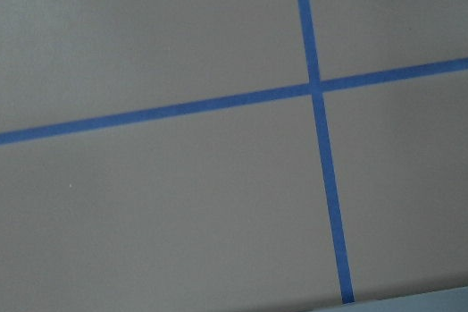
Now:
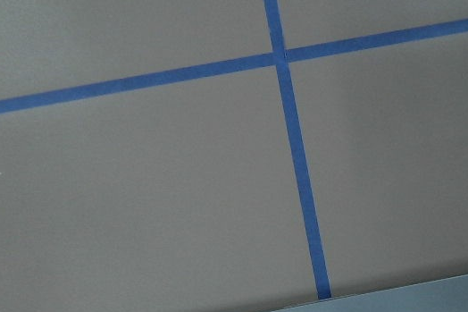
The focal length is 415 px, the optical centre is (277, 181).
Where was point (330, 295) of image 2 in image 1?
[353, 300]
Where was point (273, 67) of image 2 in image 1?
[309, 96]
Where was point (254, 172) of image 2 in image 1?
[289, 189]
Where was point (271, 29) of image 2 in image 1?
[308, 63]
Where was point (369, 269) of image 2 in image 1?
[389, 278]
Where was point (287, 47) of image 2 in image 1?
[322, 79]
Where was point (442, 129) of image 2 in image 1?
[459, 155]
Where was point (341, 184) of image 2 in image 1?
[366, 202]
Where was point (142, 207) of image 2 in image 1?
[192, 217]
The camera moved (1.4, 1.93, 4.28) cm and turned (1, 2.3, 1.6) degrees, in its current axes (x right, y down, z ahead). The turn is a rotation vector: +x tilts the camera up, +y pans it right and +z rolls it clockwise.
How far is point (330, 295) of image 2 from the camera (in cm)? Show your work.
In image 1: (353, 300)
Lens distortion: small
Without the rotation = (353, 300) rotated by (-1, -2.3, -1.6) degrees = (340, 305)
Shift in x = 340 − 330 = 10 px
Pixels from centre = 340 − 277 = 63 px
Depth = (focal length × move right − pixels from centre × move ahead) ÷ shift = (415 × 1.4 − 63 × 4.28) ÷ 10 = (581 − 269.64) ÷ 10 = 311.36 ÷ 10 = 31.1 cm
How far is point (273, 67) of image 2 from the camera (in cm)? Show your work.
In image 1: (309, 96)
Lens distortion: small
Without the rotation = (309, 96) rotated by (-1, -2.3, -1.6) degrees = (290, 103)
Shift in y = 103 − 67 = 36 px
Pixels from centre = 103 − 181 = -78 px
Depth = (focal length × move down − pixels from centre × move ahead) ÷ shift = (415 × 1.93 − (-78) × 4.28) ÷ 36 = (800.95 − (-333.84)) ÷ 36 = 1134.79 ÷ 36 = 31.5 cm
